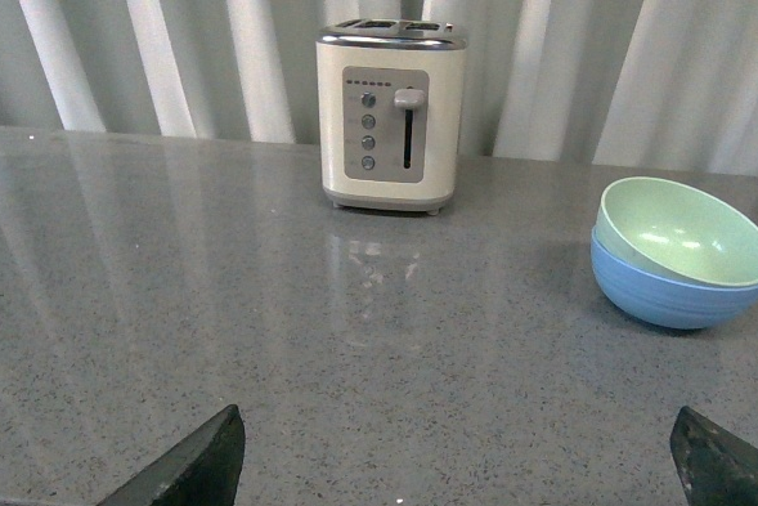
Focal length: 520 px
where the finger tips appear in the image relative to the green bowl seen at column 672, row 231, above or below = Below.
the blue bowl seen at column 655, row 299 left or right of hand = Right.
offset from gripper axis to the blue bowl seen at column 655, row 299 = 0.173 metres right, 0.105 metres down.
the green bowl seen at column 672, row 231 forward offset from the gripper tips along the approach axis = 0.350 metres.
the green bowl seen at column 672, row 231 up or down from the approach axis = Down.
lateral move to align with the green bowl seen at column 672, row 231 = 0.227 metres right.
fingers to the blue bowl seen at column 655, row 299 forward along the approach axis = 0.249 metres.
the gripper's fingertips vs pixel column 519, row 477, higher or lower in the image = Higher.
